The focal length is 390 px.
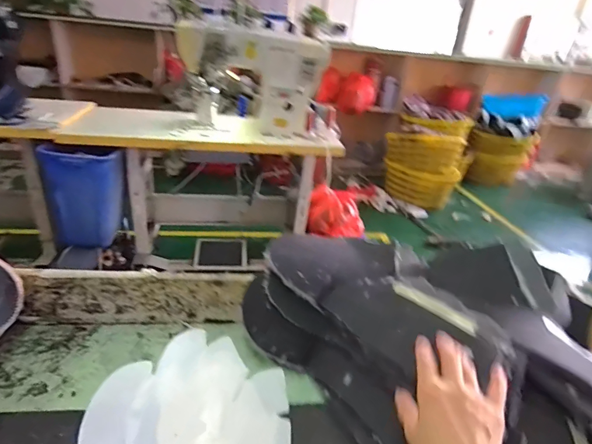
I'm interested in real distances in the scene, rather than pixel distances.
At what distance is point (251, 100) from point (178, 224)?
2.420 feet

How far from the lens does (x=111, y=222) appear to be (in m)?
1.62

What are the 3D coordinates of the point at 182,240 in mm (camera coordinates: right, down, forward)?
(-614, 103, 2108)

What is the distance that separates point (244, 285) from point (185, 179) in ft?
4.86

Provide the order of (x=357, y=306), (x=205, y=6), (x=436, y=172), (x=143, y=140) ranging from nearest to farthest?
(x=357, y=306)
(x=143, y=140)
(x=205, y=6)
(x=436, y=172)

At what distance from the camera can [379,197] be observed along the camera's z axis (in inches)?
111.03

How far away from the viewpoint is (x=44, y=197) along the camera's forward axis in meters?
1.60

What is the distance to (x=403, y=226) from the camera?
264.7cm

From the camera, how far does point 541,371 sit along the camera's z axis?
44.0cm

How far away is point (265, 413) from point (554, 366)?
34.0 cm

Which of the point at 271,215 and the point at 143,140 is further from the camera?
the point at 271,215

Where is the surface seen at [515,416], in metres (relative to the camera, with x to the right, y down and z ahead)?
(0.226, 0.200, 0.401)

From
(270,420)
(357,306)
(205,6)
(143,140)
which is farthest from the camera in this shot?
(205,6)

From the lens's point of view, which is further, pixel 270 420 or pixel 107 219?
pixel 107 219

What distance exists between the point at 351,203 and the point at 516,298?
145.7cm

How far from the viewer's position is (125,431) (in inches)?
17.84

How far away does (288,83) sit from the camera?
158.2cm

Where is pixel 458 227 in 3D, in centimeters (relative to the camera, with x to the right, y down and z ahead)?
(115.3, 3.9, 276.4)

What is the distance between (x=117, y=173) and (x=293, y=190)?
0.80 m

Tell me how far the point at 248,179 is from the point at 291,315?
144.3 cm

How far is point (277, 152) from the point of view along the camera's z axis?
171.5cm

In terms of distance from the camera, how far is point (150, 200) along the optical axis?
202.2cm

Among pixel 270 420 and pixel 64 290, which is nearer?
pixel 270 420
